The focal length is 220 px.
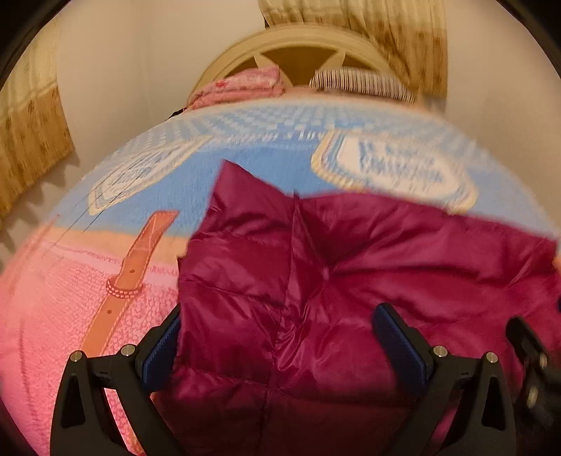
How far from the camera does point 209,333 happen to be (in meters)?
0.090

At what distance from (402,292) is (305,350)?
62 mm

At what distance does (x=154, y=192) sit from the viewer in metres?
0.304

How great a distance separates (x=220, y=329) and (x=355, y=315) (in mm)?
69

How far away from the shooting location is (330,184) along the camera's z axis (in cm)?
27.5

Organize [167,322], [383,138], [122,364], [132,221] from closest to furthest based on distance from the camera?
[122,364] < [167,322] < [132,221] < [383,138]

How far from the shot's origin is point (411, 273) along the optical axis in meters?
0.112

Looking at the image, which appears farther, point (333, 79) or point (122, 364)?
point (333, 79)

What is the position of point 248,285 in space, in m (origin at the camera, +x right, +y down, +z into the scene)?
(-0.017, 0.022, 0.109)

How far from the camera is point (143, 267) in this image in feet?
0.639

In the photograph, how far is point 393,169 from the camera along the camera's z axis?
0.304 m

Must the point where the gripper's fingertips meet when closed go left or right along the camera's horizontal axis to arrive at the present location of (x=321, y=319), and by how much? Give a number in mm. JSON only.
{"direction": "right", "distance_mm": 21}

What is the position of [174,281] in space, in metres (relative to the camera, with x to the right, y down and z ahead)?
(-0.100, 0.036, 0.180)

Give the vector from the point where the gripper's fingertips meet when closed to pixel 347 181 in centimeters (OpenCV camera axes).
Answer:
(8.9, -11.8, 14.8)

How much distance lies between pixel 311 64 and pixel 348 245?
1.553 metres

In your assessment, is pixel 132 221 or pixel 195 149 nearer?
pixel 132 221

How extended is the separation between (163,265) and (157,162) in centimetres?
33.2

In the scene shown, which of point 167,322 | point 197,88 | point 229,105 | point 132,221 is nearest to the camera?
point 167,322

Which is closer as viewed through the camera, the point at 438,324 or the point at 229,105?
the point at 438,324

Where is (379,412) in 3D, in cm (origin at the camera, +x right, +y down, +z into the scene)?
(4.5, 7.8, 6.9)

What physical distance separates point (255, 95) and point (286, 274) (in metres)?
1.149

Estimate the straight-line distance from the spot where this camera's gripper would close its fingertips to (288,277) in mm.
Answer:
22

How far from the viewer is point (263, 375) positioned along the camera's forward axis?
0.290 ft

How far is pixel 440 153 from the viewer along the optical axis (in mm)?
366

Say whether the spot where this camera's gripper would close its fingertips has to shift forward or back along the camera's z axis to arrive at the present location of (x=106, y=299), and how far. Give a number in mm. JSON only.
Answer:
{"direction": "forward", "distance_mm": 34}

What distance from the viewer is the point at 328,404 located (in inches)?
3.01

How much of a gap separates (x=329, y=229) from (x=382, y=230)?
0.110 feet
